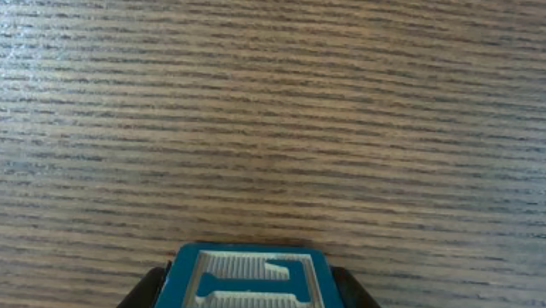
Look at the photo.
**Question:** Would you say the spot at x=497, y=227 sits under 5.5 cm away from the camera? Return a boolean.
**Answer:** false

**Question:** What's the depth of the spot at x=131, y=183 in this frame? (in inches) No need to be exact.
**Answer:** 4 in

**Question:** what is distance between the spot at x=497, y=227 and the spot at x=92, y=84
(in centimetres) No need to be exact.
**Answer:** 9 cm

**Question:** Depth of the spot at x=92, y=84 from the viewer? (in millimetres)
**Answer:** 97 mm

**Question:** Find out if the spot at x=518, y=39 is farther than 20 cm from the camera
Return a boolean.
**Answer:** false

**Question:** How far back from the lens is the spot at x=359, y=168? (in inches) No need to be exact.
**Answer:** 4 in

